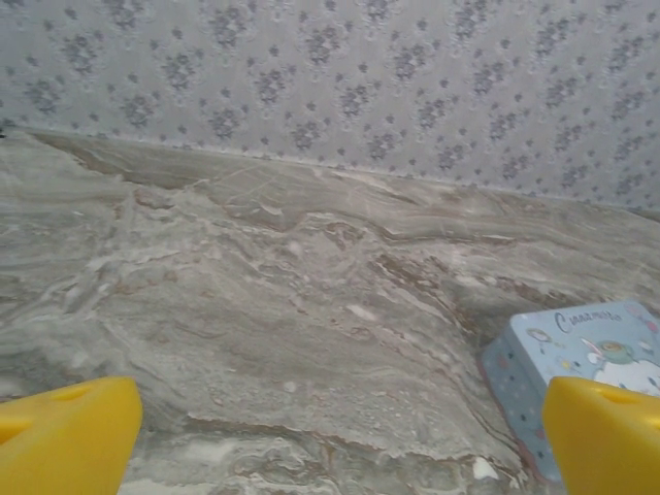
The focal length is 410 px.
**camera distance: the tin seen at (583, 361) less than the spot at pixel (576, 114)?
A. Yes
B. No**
A.

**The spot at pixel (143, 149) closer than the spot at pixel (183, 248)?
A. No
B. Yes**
A.

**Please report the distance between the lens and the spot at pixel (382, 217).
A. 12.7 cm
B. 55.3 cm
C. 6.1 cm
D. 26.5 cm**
B.

